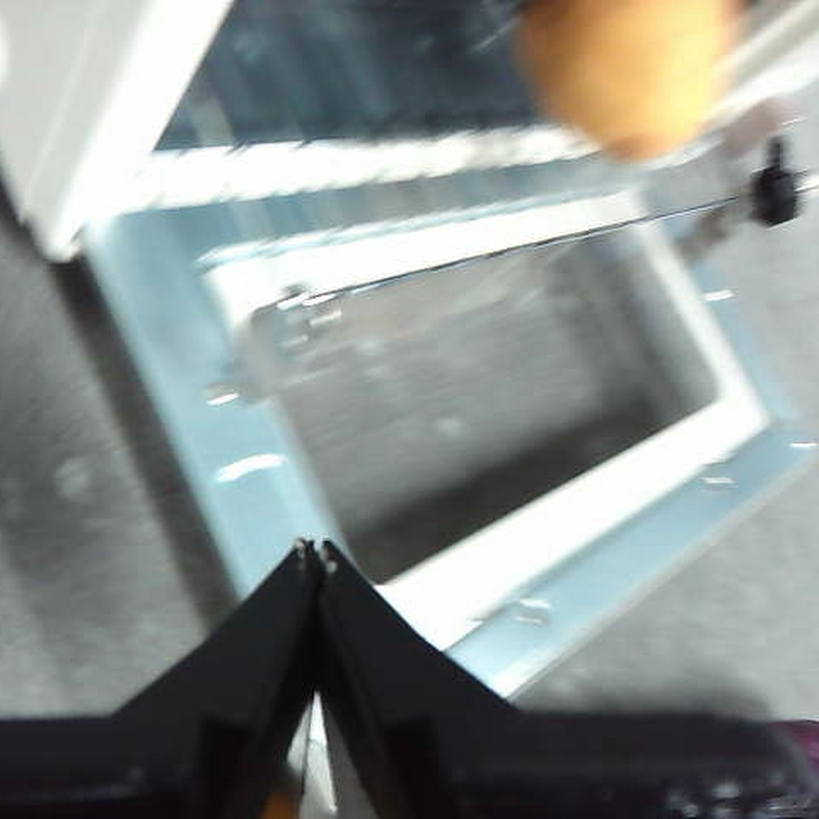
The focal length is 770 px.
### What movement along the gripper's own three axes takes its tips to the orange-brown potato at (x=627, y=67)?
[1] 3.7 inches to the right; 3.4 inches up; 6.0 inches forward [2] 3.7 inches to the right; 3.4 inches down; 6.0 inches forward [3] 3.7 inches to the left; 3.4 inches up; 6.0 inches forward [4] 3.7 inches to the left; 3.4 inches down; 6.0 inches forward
1

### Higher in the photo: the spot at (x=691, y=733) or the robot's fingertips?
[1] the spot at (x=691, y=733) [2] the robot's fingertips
2

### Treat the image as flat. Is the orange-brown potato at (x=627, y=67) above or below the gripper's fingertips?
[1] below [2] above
2

